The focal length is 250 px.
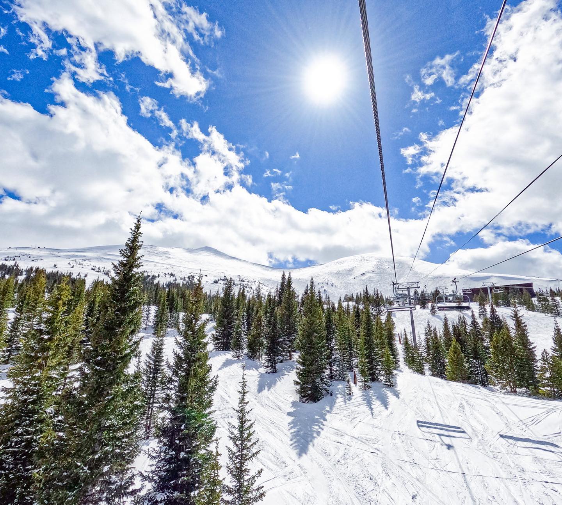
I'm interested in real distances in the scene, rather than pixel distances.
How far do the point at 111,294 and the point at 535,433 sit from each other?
101ft

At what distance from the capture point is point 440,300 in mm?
43188

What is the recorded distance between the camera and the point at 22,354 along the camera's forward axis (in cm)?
1548

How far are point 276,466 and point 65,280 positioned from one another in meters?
22.2

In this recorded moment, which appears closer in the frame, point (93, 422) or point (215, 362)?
point (93, 422)

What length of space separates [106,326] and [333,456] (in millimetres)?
19997

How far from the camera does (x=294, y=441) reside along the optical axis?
23297mm

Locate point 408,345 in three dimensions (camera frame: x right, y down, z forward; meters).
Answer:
(36.55, 26.67, 72.38)

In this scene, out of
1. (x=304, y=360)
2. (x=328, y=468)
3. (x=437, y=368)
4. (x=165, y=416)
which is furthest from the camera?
(x=437, y=368)

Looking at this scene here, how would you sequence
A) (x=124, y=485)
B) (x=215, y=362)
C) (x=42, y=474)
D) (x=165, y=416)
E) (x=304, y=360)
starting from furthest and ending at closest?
1. (x=215, y=362)
2. (x=304, y=360)
3. (x=165, y=416)
4. (x=124, y=485)
5. (x=42, y=474)

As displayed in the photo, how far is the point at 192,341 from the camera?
49.7 feet

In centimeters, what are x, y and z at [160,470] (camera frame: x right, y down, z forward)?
(-660, 1198, 1380)

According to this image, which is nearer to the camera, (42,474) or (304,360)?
(42,474)

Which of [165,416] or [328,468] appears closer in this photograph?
[165,416]

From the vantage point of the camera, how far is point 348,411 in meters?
29.1

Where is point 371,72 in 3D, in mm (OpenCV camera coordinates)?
(1342, -2658, 3721)

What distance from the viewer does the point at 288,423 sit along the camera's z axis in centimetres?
2733

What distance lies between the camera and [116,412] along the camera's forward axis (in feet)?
38.6

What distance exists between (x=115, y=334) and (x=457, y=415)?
3024 centimetres

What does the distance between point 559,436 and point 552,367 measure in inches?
1272

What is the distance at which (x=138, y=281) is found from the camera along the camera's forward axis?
13.4 meters

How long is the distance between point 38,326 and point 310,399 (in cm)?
3039

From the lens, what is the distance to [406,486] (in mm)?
15789
